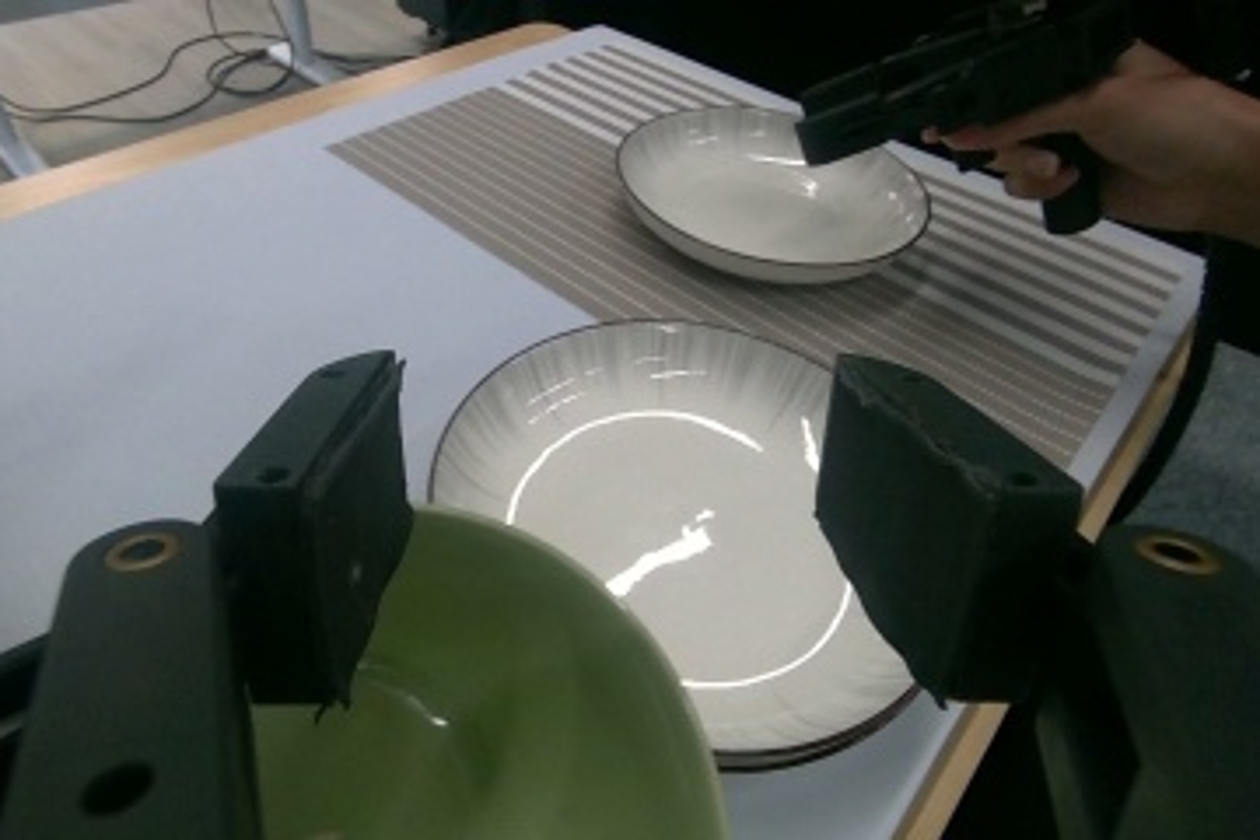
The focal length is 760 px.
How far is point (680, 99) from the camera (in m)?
0.576
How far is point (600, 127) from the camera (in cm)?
53.4
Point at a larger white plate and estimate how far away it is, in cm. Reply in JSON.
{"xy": [631, 446], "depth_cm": 31.1}
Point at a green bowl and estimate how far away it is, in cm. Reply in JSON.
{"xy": [519, 729], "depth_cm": 16.9}
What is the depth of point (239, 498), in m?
0.073
